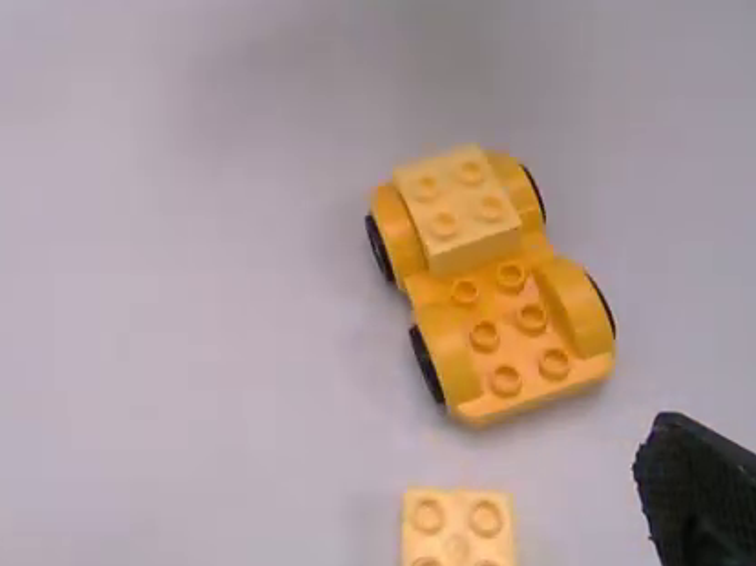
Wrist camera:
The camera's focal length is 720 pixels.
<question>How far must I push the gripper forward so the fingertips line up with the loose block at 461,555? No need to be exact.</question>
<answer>6 centimeters</answer>
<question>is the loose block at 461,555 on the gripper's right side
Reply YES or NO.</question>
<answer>YES</answer>
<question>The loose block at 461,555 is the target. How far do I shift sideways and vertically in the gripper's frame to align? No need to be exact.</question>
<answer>right by 5 centimeters / down by 10 centimeters</answer>
